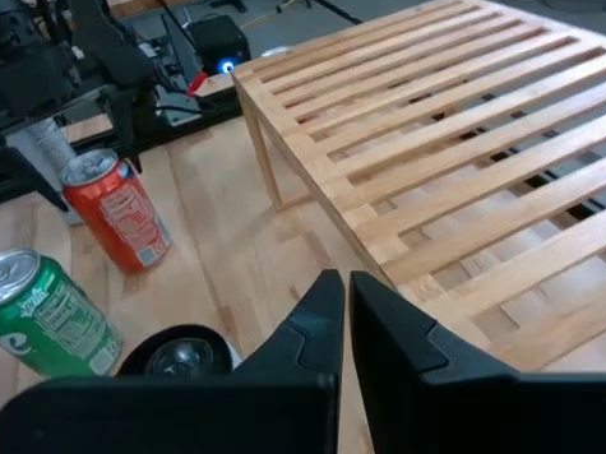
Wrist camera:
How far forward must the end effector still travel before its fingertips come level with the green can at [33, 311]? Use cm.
15.0 centimetres
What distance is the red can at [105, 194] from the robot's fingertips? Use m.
0.341 metres
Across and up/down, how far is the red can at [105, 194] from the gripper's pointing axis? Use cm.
left 20.4 centimetres / down 5.5 centimetres
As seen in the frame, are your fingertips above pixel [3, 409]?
yes
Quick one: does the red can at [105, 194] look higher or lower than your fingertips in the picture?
higher
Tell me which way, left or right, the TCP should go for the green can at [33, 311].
left
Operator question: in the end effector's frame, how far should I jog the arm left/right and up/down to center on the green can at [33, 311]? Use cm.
left 20.8 centimetres / down 10.5 centimetres
